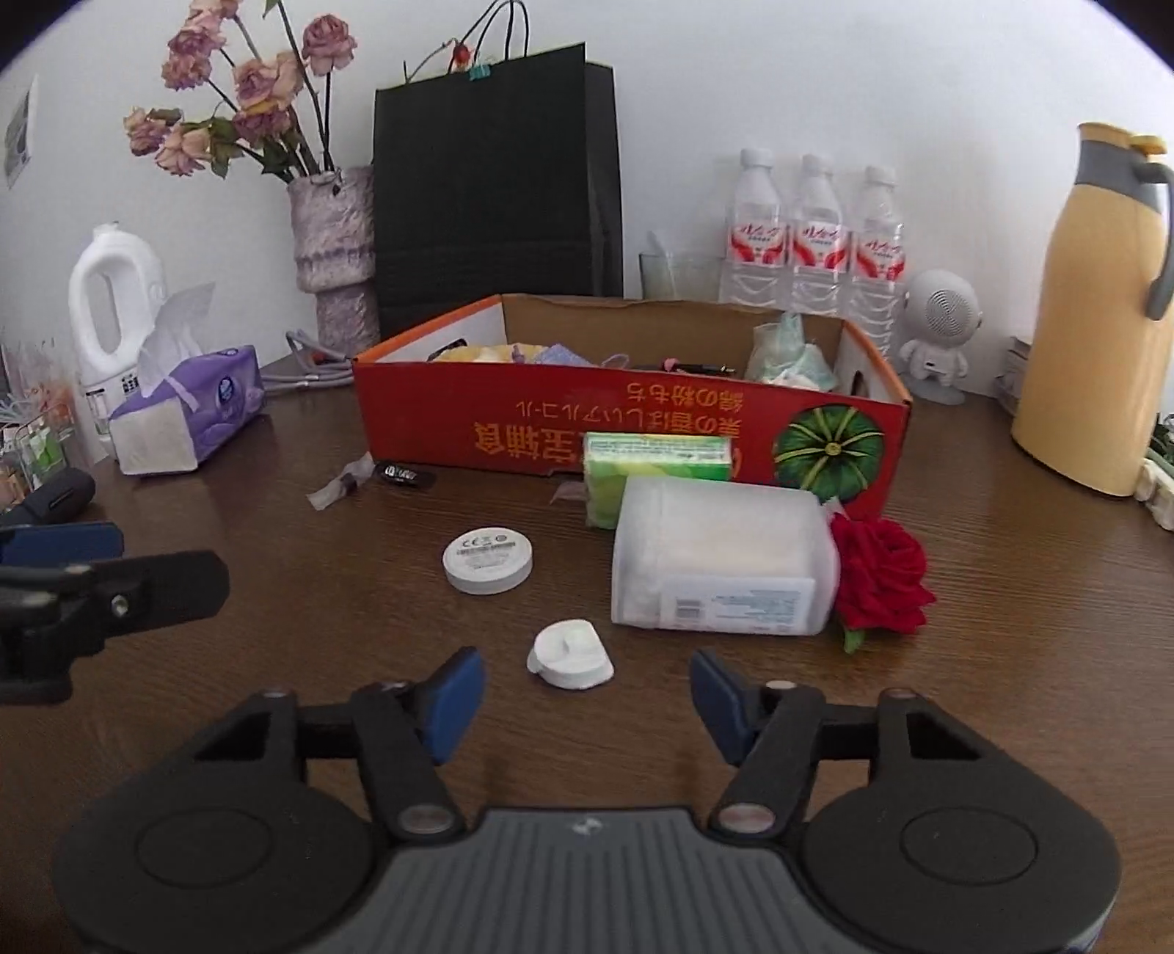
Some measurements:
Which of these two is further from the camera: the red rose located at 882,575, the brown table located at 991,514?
brown table
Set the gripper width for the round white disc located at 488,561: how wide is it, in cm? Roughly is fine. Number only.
4
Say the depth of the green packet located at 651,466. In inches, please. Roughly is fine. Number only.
9
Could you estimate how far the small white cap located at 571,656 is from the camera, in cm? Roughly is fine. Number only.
19
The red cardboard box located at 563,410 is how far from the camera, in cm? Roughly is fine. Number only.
29
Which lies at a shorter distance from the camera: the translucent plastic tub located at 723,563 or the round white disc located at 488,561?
translucent plastic tub
